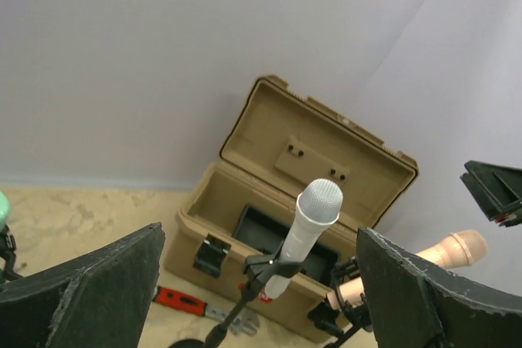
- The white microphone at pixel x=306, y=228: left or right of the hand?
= right
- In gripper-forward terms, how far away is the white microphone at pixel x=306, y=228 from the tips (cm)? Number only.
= 11.2
